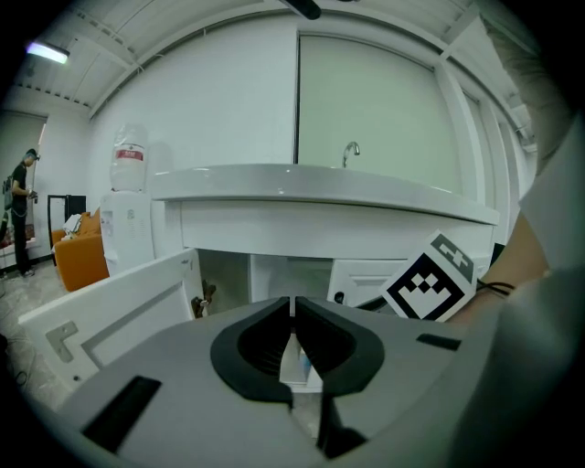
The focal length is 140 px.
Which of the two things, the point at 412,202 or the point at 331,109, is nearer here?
the point at 412,202

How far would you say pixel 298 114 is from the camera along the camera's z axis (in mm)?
782

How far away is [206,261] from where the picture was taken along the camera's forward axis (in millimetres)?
333

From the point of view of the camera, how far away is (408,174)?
79.0 cm

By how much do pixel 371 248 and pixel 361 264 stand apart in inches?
1.38

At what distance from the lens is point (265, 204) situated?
0.739 feet

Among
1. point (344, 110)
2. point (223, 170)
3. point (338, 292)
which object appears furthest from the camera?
point (344, 110)

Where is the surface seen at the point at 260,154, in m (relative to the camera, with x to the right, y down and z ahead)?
(-0.165, -0.425, 0.681)

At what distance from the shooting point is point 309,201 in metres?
0.213

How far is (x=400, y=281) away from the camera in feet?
0.364

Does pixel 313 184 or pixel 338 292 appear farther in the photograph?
pixel 338 292

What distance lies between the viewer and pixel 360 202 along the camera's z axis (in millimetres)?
199

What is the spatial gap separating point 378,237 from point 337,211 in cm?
9.2

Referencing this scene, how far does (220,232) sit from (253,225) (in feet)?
0.215

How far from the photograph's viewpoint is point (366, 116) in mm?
749

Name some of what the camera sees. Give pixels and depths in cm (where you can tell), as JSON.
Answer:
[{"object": "ceiling lamp", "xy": [46, 52]}, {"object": "big pale green pane", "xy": [366, 113], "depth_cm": 74.6}, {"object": "orange sofa", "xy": [78, 254]}, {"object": "white water dispenser", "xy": [126, 233]}]

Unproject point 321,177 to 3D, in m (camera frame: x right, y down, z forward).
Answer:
(0.043, -0.080, 0.187)

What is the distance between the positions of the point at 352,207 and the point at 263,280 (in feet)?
2.344
